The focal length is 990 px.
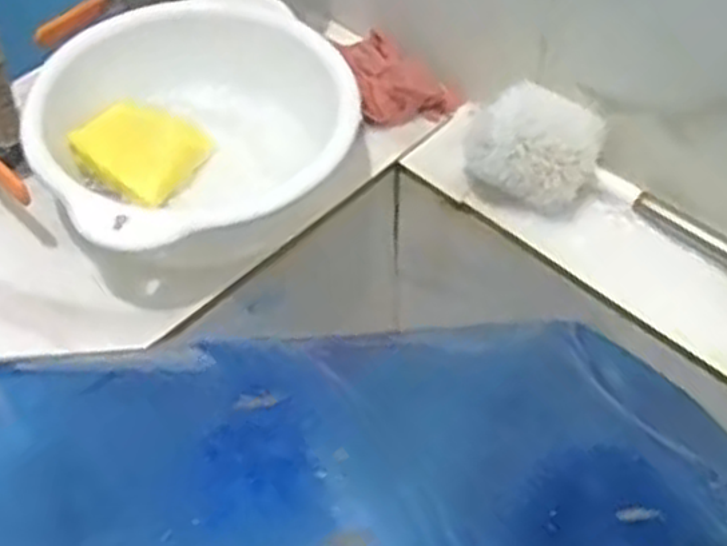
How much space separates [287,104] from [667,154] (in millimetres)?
252

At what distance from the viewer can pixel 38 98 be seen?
60.2 cm

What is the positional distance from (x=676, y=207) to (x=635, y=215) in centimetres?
2.6

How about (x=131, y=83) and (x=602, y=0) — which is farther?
(x=131, y=83)

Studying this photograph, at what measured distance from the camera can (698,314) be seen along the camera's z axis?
0.621 meters

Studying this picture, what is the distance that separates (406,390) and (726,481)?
0.139 m

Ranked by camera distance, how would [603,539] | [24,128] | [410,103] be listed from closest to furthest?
[603,539], [24,128], [410,103]

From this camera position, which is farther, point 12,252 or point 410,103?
point 410,103

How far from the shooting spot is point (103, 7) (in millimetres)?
690

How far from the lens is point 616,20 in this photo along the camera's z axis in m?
0.600

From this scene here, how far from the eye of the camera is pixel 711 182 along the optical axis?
0.626m

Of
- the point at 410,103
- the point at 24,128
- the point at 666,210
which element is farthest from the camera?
the point at 410,103

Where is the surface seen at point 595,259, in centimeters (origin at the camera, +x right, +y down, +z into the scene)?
(15.1, -0.9, 65.0)

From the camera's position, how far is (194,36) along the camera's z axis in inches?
26.54

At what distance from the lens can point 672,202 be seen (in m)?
0.647

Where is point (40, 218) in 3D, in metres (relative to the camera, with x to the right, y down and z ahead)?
(-0.217, -0.037, 0.656)

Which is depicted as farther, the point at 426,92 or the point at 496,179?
the point at 426,92

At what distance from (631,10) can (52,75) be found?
0.361m

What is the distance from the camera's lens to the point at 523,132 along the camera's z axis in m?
0.620

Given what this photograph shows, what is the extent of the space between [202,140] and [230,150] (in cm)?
2.0

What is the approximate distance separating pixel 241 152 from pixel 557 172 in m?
0.213

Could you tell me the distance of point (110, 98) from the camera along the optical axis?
671 mm

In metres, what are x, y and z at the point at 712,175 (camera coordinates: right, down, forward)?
(0.216, -0.060, 0.622)
